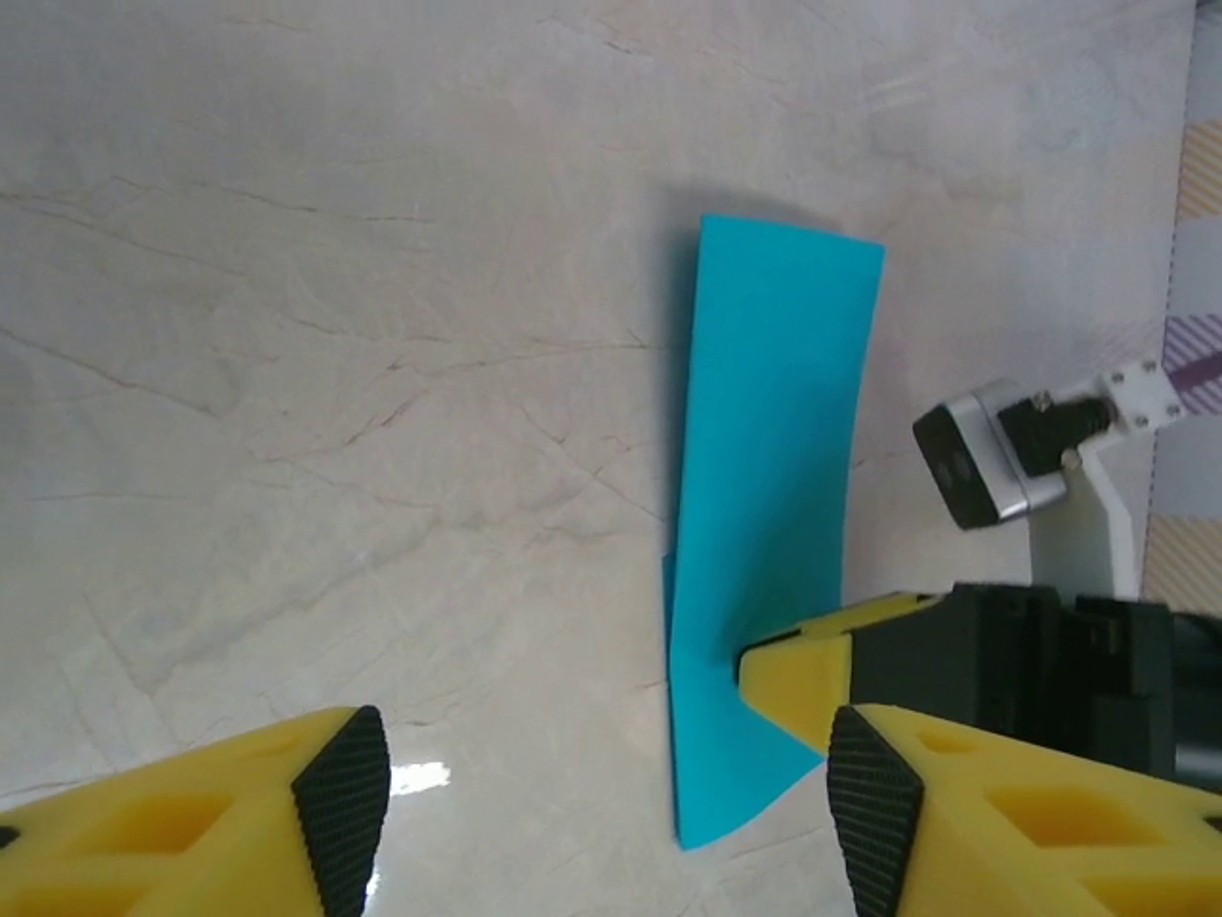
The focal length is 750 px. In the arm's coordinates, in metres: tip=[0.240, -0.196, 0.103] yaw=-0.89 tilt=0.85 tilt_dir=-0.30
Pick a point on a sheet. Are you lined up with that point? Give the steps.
Sheet: at (774, 476)
Going straight down, the gripper lands at: (317, 625)
Gap right in the image ≈ 0.153 m
Gap up in the image ≈ 0.025 m
Image right, in the arm's axes = (cos(yaw), sin(yaw)) = (cos(-0.89), sin(-0.89)) = (0.629, -0.777)
Image up, in the arm's axes = (-sin(yaw), cos(yaw)) = (0.777, 0.629)
Move = gap right × image right + gap up × image up = 0.153 × (0.629, -0.777) + 0.025 × (0.777, 0.629) = (0.116, -0.103) m
New position = tip + move = (0.240, -0.196) + (0.116, -0.103) = (0.356, -0.299) m
Distance to move = √(0.116² + (-0.103)²) = 0.155 m
Lined up (within 0.02 m)? 0.155 ≥ 0.02, so no
